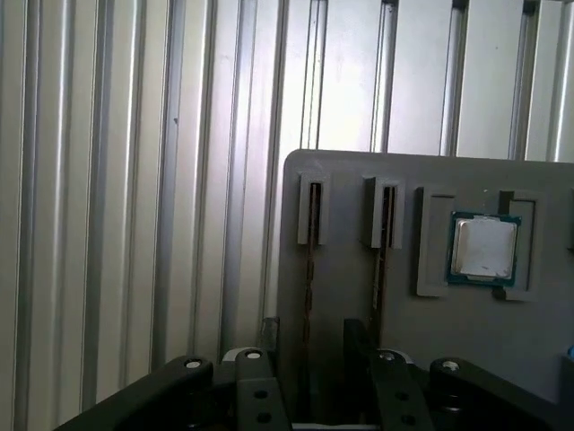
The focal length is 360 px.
Q1. Could you work out the distance between the ram at (308, 270) and the spot at pixel (418, 259)?
(A) 2.3 inches
(B) 1.6 inches
(C) 3.2 inches
A1. (A)

Q2. I want to know how far the ram at (308, 270) is from the camera.
(A) 7.4 inches
(B) 13.8 inches
(C) 2.2 inches
(D) 4.0 inches
A2. (A)

Q3. Distance from the spot at pixel (526, 22) to the grey holder at (348, 197)?
(A) 2.6 inches
(B) 23.9 inches
(C) 5.5 inches
(D) 11.5 inches
A3. (C)

